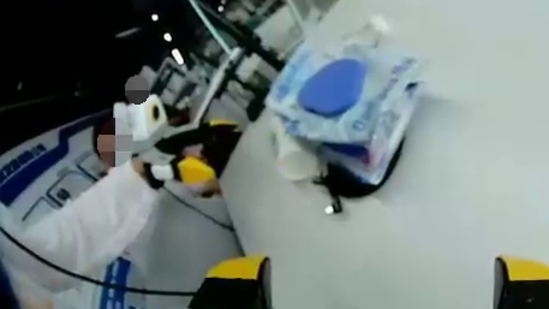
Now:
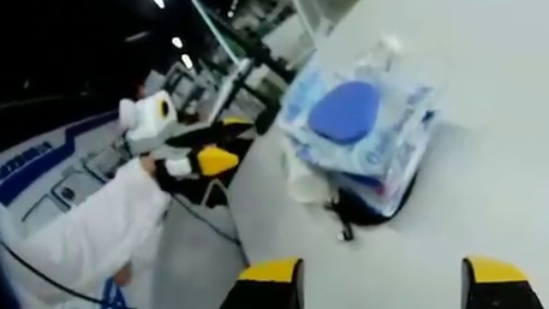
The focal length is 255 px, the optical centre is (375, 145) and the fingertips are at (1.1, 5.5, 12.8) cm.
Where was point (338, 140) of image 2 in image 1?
[325, 113]
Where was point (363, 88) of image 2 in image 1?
[350, 64]
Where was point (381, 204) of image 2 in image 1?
[367, 173]
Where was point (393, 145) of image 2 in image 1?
[378, 111]
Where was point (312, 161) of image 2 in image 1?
[301, 135]
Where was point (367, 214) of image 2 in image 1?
[354, 185]
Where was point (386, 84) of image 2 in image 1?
[373, 60]
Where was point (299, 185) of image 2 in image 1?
[289, 162]
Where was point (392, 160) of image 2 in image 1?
[376, 126]
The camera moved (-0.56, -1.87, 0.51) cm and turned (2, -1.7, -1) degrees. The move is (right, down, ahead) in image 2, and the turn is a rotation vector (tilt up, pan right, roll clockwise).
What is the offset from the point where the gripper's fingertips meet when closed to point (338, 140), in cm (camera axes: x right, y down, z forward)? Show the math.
Match in image 1: (325, 113)
Lens distortion: small
With the camera's turn undone = (325, 113) rotated by (-2, 1.7, 1) degrees = (333, 121)
Parallax in y = 121 - 140 = -19 px
Pixels from centre = 121 - 145 = -24 px
Depth = (focal length * move down - pixels from centre * move ahead) / parallax = (255 * (-1.87) - (-24) * 0.51) / (-19) = (-476.85 - (-12.24)) / (-19) = -464.61 / (-19) = 24.5 cm
Right of the camera = (x - centre x) * depth / focal length = (338 - 375) * 24.5 / 255 = -3.6 cm
Down from the camera = (y - centre y) * depth / focal length = (140 - 145) * 24.5 / 255 = -0.5 cm
From the fingertips = (right, down, depth) - fingertips = (-3.6, -0.5, 24.5) - (1.1, 5.5, 12.8) = (-4.7, -6.0, 11.7) cm
Between the fingers? no
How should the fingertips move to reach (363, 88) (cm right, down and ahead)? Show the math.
Match in image 1: (350, 64)
Lens distortion: too large to triangulate
Estimated depth ≈ 25.8 cm
Right of the camera = (x - centre x) * depth / focal length = (363 - 375) * 25.8 / 255 = -1.2 cm
Down from the camera = (y - centre y) * depth / focal length = (88 - 145) * 25.8 / 255 = -5.8 cm
From the fingertips = (right, down, depth) - fingertips = (-1.2, -5.8, 25.8) - (1.1, 5.5, 12.8) = (-2.3, -11.3, 13.0) cm
Between the fingers? no
